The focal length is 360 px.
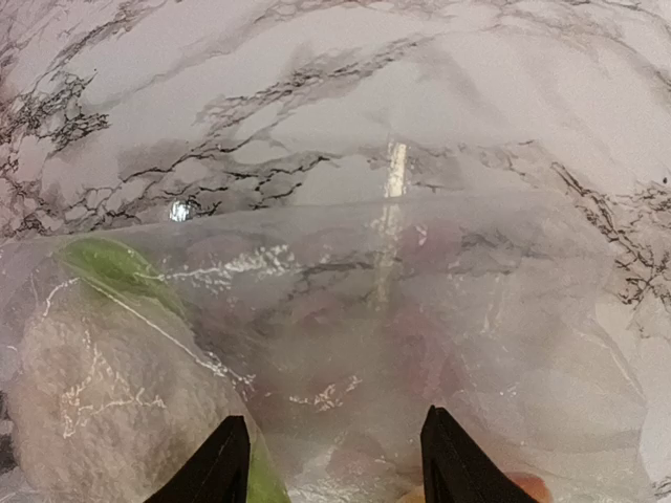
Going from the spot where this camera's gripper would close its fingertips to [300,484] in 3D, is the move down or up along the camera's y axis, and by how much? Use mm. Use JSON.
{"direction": "down", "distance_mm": 52}

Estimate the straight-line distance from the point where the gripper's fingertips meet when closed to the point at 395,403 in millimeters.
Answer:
51

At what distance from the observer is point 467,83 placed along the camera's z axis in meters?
0.151

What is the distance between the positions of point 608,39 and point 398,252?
0.174 m

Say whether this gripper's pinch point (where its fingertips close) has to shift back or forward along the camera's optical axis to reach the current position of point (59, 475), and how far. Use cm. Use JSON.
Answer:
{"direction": "back", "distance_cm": 2.0}

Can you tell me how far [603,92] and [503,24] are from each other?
6.3 centimetres

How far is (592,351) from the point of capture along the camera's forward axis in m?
0.127

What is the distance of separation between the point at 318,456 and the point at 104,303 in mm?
105

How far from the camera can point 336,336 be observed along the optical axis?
0.473 ft

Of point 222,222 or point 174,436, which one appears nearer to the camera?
point 174,436

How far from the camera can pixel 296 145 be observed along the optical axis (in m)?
0.165

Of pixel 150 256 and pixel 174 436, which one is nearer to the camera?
pixel 174 436

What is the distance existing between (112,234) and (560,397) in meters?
0.246

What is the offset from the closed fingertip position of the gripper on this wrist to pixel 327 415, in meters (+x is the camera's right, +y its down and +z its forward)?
(-0.002, 0.018, 0.046)

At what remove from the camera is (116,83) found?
199 millimetres

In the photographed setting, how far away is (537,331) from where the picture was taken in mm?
134

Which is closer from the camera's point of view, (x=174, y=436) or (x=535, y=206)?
(x=174, y=436)

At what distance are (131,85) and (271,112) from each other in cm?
11.0

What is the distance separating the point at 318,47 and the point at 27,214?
241 mm

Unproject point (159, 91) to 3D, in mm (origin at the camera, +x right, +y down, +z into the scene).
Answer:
(-102, -95, 189)

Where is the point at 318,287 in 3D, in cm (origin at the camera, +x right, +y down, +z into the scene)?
(-0.4, 1.6, 14.7)

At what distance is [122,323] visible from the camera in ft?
0.347

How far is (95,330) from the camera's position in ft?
0.340

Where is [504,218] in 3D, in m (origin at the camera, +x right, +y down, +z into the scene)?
(0.076, -0.013, 0.142)

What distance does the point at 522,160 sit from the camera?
14.2cm
